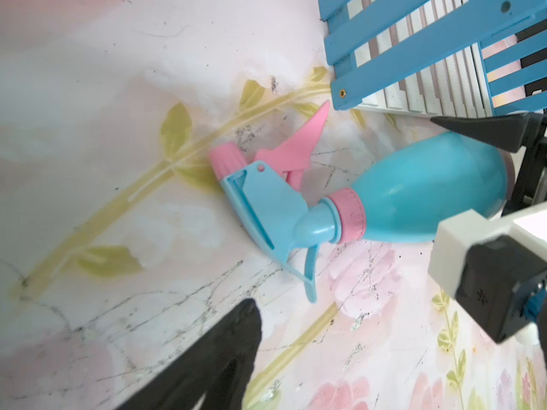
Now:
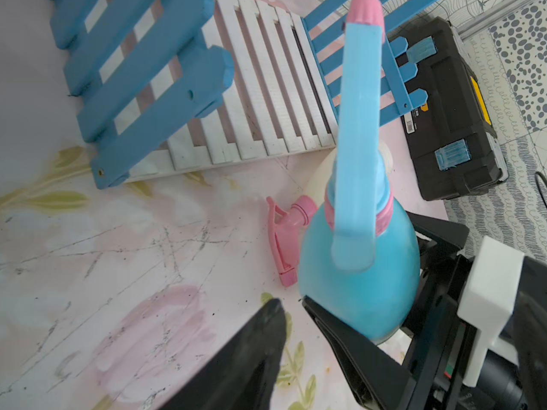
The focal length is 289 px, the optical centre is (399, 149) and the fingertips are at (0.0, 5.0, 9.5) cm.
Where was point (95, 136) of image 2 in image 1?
[339, 60]
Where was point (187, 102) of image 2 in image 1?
[495, 16]
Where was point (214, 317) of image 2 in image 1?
[400, 259]
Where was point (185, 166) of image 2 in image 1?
[393, 105]
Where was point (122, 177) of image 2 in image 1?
[358, 102]
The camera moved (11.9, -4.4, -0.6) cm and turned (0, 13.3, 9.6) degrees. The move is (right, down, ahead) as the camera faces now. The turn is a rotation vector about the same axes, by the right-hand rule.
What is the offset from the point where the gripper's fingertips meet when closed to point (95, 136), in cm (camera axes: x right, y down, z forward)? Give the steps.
Same point in image 1: (339, 60)
Lens distortion: small
Without the rotation = (339, 60) rotated by (0, -13.3, -9.6) degrees = (248, 70)
Disparity in x = 248 - 95 = 153 px
Pixels from centre = 248 - 399 = -151 px
Depth = (focal length · move right - pixels from centre · move ahead) / disparity = (289 · 11.9 - (-151) · (-0.6)) / 153 = (3439.1 - 90.6) / 153 = 3348.5 / 153 = 21.9 cm
Right of the camera = (x - centre x) · depth / focal length = (95 - 399) · 21.9 / 289 = -23.0 cm
Down from the camera = (y - centre y) · depth / focal length = (136 - 149) · 21.9 / 289 = -1.0 cm
From the fingertips = (right, down, depth) - fingertips = (-23.0, -1.0, 21.9) - (0.0, 5.0, 9.5) = (-23.0, -6.0, 12.4) cm
Would closing now pinch that exact spot? no
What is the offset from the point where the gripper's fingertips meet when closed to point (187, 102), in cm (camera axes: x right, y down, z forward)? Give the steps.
Same point in image 1: (495, 16)
Lens distortion: small
Without the rotation = (495, 16) rotated by (0, -13.3, -9.6) degrees = (403, 13)
Disparity in x = 403 - 187 = 216 px
Pixels from centre = 403 - 399 = 4 px
Depth = (focal length · move right - pixels from centre · move ahead) / disparity = (289 · 11.9 - 4 · (-0.6)) / 216 = (3439.1 - (-2.4)) / 216 = 3441.5 / 216 = 15.9 cm
Right of the camera ≈ -11.6 cm
Down from the camera ≈ -2.4 cm
From the fingertips = (right, down, depth) - fingertips = (-11.6, -2.4, 15.9) - (0.0, 5.0, 9.5) = (-11.6, -7.4, 6.4) cm
Would closing now pinch that exact spot? no
